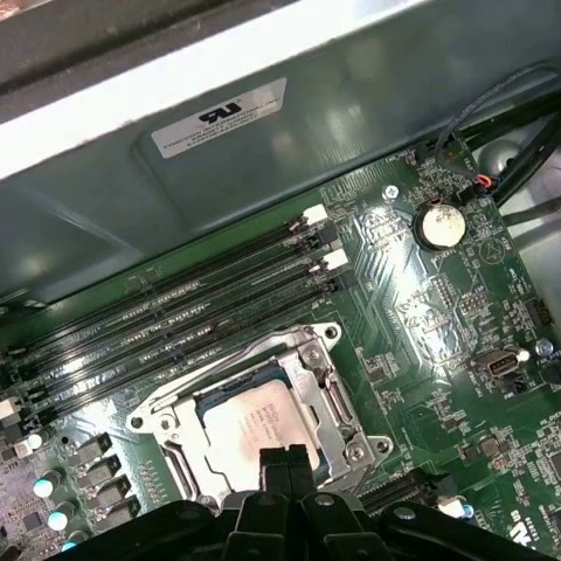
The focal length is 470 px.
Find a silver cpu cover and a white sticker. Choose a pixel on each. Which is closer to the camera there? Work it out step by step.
Silver cpu cover: pixel (275, 394), depth ≈ 19.8 cm
White sticker: pixel (256, 104), depth ≈ 9.9 cm
Compare the depths: 9.9 < 19.8
Closer to the camera: white sticker
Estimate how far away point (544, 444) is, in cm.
21.1
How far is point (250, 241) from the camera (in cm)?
20.6
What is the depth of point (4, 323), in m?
0.20
